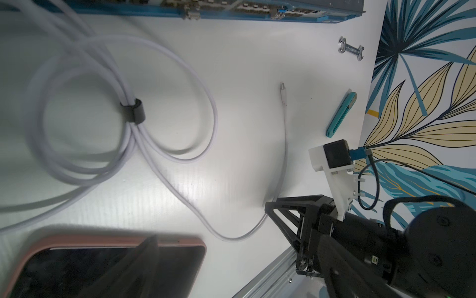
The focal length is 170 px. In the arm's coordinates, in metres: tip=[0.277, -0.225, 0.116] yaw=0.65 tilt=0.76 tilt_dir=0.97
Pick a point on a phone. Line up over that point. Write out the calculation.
Phone: at (77, 271)
Where the gripper would land: (170, 182)
Offset right in the picture ~ -0.077 m
Offset up in the picture ~ -0.044 m
Picture right, in the arm's axes = (cos(yaw), sin(yaw)) = (cos(0.65), sin(0.65)) = (0.796, 0.605)
Picture up, in the arm's axes = (-sin(yaw), cos(yaw)) = (-0.605, 0.796)
Move = offset right * picture right + offset up * picture up = -0.077 * (0.796, 0.605) + (-0.044) * (-0.605, 0.796) = (-0.035, -0.082) m
Target = tip + move = (0.277, -0.225) + (-0.035, -0.082) = (0.242, -0.307) m
Distance to move = sqrt((-0.035)**2 + (-0.082)**2) = 0.089 m
Lined up before moving (within 0.02 m)? 0.089 >= 0.02, so no
